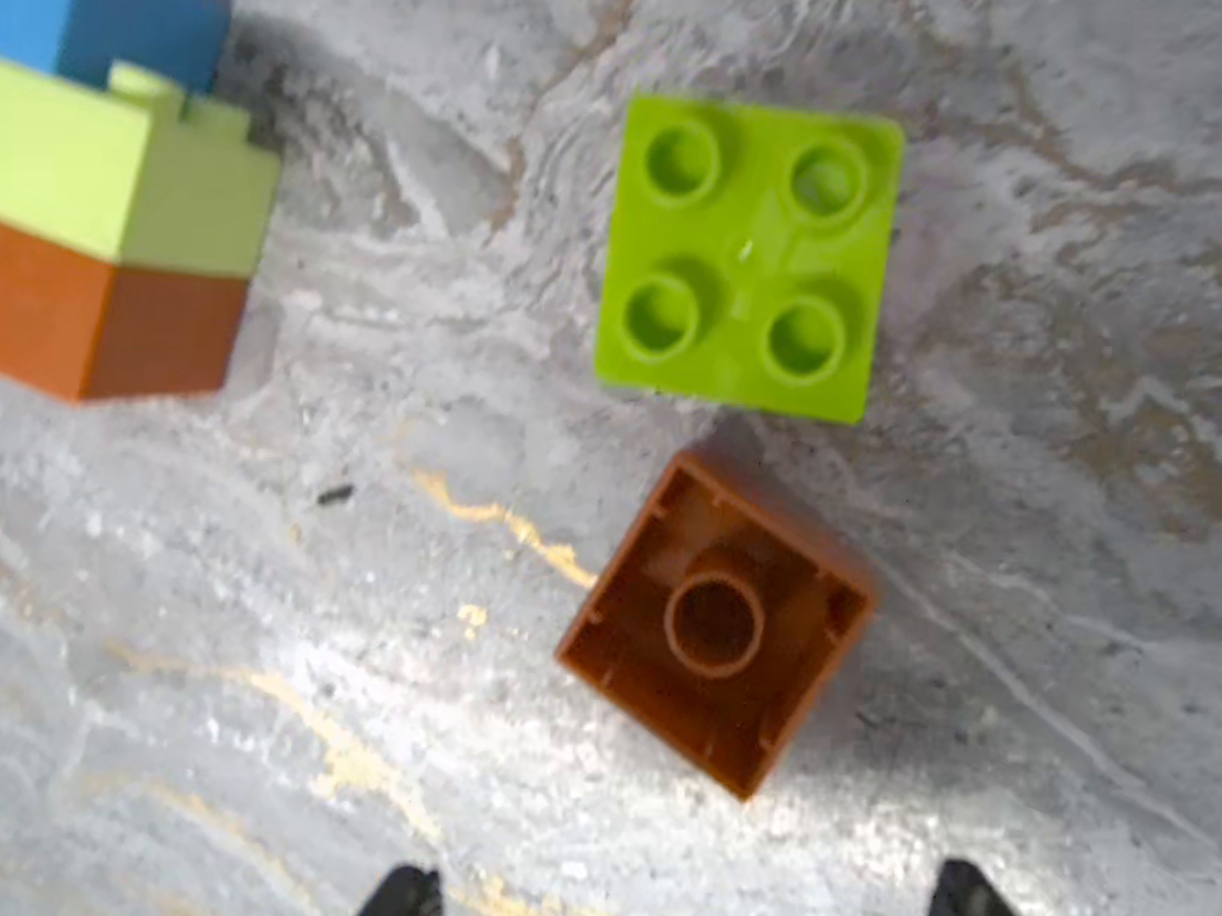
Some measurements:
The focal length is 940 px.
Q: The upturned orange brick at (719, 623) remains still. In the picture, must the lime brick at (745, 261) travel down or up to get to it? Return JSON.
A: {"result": "down"}
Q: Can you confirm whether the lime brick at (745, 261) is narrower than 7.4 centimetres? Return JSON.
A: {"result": true}
